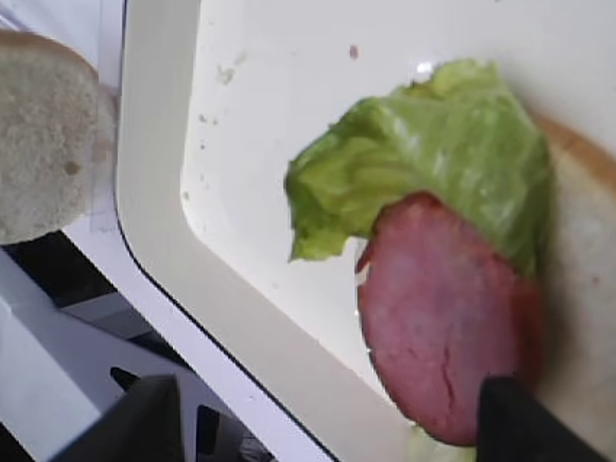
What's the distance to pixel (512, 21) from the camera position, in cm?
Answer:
Approximately 16.6 centimeters.
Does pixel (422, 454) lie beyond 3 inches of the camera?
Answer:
Yes.
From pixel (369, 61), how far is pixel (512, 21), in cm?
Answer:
Approximately 4.6 centimeters.
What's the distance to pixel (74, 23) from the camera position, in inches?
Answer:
Approximately 12.7 inches.
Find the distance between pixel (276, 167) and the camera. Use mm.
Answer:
Approximately 242 millimeters.
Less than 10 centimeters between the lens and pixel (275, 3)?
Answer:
No.
